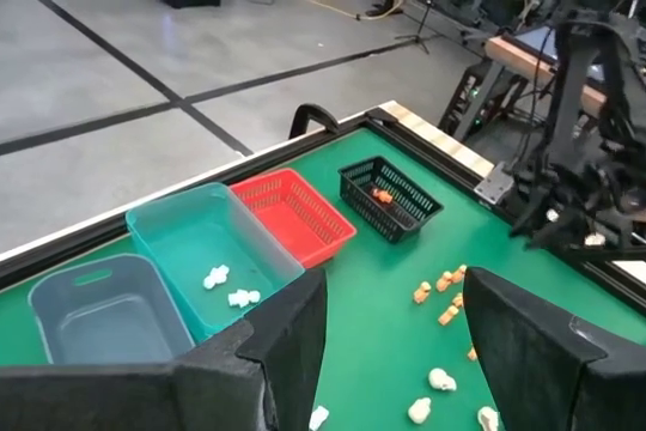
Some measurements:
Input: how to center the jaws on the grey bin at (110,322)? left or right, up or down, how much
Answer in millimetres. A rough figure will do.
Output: 271 millimeters left / 182 millimeters down
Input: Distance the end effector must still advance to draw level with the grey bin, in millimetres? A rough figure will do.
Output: 242 millimeters
